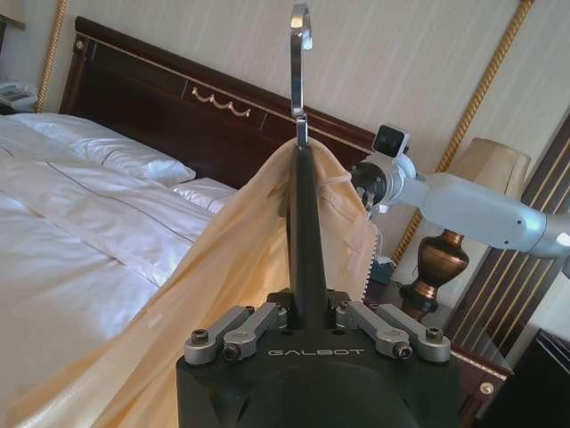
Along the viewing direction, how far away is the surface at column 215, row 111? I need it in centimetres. Looks like 186.8 centimetres.
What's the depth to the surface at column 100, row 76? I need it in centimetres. It's roughly 199.4 centimetres from the lens.
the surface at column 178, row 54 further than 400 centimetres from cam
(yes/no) no
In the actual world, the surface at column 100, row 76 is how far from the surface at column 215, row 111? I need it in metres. My estimate is 0.739 metres.
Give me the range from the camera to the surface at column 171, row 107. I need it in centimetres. It's 192.3 centimetres away.
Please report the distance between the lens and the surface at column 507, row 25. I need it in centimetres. Depth: 155.2 centimetres.
